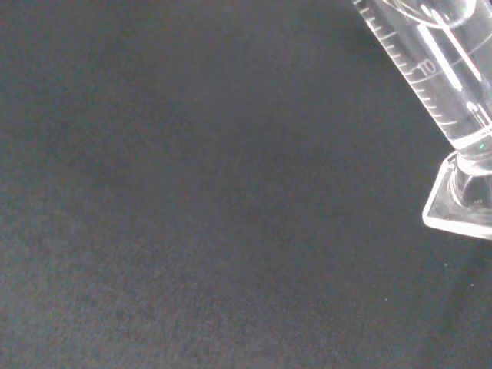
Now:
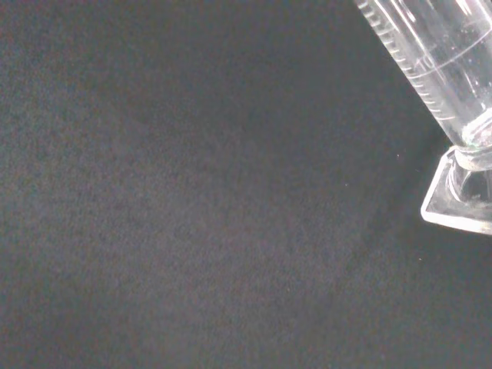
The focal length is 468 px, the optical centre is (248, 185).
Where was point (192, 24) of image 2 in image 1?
[211, 120]
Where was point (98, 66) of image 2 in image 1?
[113, 160]
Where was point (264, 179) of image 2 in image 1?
[287, 288]
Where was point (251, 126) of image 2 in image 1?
[272, 225]
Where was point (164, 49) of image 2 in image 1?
[182, 144]
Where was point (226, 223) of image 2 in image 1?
[242, 342]
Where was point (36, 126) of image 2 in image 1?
[43, 221]
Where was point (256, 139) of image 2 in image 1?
[278, 240]
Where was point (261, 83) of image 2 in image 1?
[283, 179]
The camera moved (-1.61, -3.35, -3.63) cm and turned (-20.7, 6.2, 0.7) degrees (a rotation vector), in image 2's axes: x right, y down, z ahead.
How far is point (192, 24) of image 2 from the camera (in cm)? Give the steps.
Match in image 1: (211, 120)
Lens distortion: small
Without the rotation = (211, 120) rotated by (20.7, -6.2, -0.7) degrees = (149, -72)
Parallax in y = -72 − 24 = -96 px
Pixels from centre = -72 − 185 = -257 px
Depth = (focal length × move down − pixels from centre × move ahead) ÷ parallax = (468 × (-3.35) − (-257) × (-3.63)) ÷ (-96) = (-1567.8 − 932.91) ÷ (-96) = -2500.71 ÷ (-96) = 26.0 cm
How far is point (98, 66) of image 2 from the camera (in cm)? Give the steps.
Match in image 1: (113, 160)
Lens distortion: small
Without the rotation = (113, 160) rotated by (20.7, -6.2, -0.7) degrees = (39, -24)
Parallax in y = -24 − 66 = -90 px
Pixels from centre = -24 − 185 = -209 px
Depth = (focal length × move down − pixels from centre × move ahead) ÷ parallax = (468 × (-3.35) − (-209) × (-3.63)) ÷ (-90) = (-1567.8 − 758.67) ÷ (-90) = -2326.47 ÷ (-90) = 25.8 cm
